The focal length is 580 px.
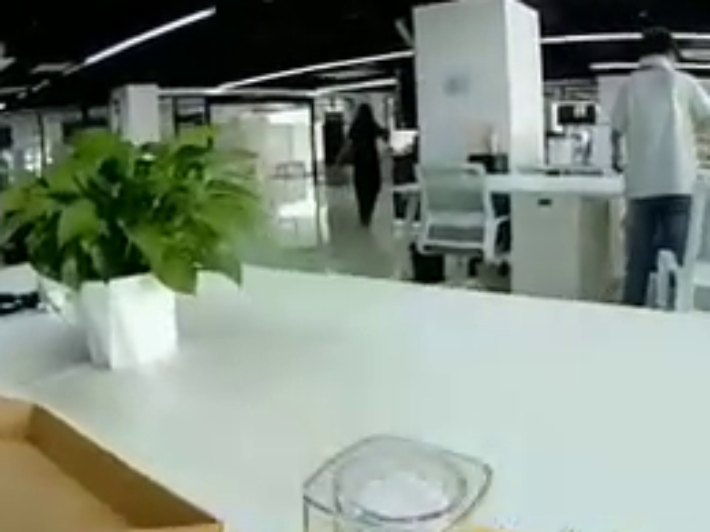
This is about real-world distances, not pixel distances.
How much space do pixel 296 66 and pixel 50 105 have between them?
10.690 ft

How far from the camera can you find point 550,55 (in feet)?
19.035

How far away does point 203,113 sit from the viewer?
5.789 meters

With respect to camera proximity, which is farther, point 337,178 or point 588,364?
point 337,178

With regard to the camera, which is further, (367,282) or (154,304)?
(367,282)

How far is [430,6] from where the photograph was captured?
5.415m

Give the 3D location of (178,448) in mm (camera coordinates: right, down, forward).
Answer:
(-173, 175, 522)

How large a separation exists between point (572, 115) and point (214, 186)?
5.769 metres

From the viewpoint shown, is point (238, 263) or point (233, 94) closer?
point (238, 263)

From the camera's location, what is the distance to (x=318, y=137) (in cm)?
552.8

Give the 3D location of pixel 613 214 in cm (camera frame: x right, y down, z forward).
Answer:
(151.5, -31.9, 315.4)

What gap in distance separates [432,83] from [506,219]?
2.791 m

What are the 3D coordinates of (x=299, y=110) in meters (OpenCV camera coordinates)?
(-0.580, -1.585, 5.712)

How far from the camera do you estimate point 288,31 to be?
218.22 inches

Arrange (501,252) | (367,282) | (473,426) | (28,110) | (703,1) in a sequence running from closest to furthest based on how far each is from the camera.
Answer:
1. (473,426)
2. (367,282)
3. (501,252)
4. (703,1)
5. (28,110)

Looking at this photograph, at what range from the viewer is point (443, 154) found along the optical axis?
5.601 m

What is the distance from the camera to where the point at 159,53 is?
5850 millimetres

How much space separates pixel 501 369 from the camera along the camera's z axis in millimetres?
660

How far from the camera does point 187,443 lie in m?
0.533

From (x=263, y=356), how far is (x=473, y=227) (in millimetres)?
2655

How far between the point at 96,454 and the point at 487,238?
2944 millimetres

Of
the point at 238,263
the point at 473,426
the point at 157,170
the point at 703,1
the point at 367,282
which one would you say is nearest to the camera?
the point at 473,426

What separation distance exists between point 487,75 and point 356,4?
1.477 metres
